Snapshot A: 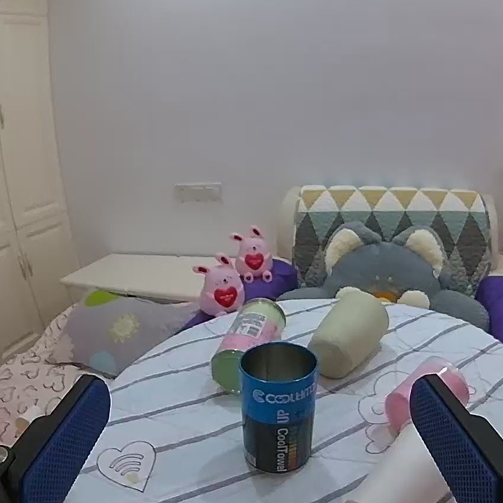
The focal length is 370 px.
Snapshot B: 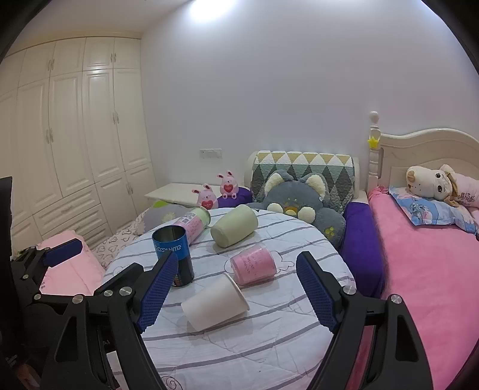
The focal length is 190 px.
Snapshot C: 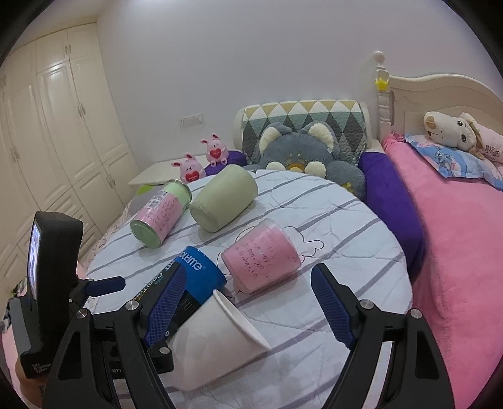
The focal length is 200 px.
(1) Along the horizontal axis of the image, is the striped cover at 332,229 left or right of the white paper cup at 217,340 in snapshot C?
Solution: right
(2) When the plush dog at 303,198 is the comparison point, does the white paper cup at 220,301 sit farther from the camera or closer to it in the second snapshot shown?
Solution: closer
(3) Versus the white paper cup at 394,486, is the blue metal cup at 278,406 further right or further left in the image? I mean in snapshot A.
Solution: left
